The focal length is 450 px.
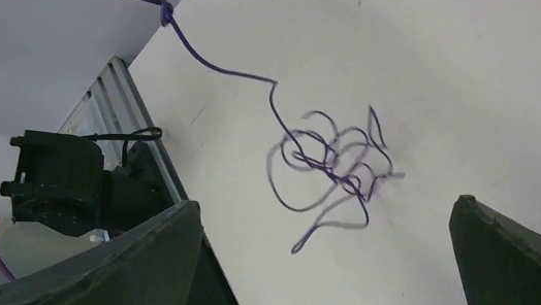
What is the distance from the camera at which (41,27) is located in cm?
67.1

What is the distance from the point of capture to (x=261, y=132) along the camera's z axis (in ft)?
1.505

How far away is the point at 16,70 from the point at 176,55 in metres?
0.253

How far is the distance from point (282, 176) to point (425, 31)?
183 mm

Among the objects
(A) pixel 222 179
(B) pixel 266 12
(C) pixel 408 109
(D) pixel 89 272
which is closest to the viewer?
(D) pixel 89 272

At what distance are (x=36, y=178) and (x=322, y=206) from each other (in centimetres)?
26.2

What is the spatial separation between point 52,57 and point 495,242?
0.724 metres

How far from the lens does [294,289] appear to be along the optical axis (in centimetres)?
37.0

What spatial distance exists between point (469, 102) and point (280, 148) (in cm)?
18.3

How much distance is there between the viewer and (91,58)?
72.5 centimetres

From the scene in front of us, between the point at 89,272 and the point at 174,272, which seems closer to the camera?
the point at 89,272

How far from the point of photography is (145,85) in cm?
64.7

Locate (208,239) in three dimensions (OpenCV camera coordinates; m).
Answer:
(-0.061, 0.088, 0.463)

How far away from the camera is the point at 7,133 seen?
2.466 feet

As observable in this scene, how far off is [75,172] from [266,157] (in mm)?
180

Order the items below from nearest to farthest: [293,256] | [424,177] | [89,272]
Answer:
[89,272], [424,177], [293,256]

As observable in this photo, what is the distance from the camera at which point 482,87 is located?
1.039 feet

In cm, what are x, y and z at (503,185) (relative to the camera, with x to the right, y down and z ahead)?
(15.8, 2.3, 28.4)

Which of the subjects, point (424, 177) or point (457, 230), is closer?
point (457, 230)

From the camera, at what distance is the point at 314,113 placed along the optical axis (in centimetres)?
41.9

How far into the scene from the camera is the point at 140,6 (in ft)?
2.303

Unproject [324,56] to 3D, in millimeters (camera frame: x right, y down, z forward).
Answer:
(54, -95, 436)

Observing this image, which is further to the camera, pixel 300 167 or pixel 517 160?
pixel 300 167
